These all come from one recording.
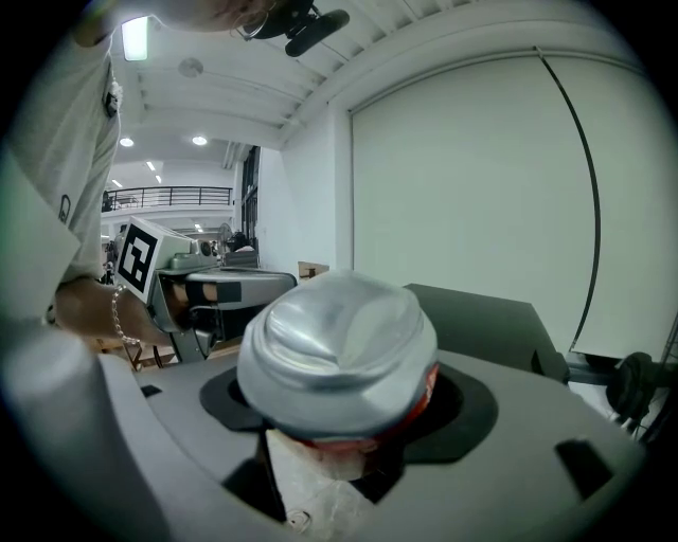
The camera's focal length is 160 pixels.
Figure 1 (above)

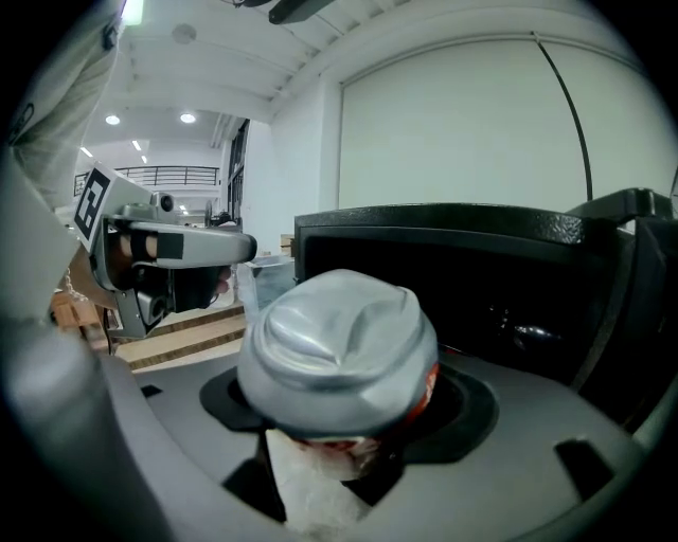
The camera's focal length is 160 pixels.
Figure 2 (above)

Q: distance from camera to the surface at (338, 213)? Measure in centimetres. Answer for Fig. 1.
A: 134
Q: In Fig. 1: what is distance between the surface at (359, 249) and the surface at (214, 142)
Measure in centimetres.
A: 623
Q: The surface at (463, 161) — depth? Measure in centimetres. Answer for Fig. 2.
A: 68
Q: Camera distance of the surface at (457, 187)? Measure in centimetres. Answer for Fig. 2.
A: 75
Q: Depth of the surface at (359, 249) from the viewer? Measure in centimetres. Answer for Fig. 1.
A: 144
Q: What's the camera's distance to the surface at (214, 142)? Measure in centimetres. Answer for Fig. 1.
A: 359
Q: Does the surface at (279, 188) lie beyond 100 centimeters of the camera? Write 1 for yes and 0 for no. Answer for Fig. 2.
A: 1
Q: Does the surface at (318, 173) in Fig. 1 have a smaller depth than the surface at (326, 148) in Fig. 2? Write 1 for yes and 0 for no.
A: 0
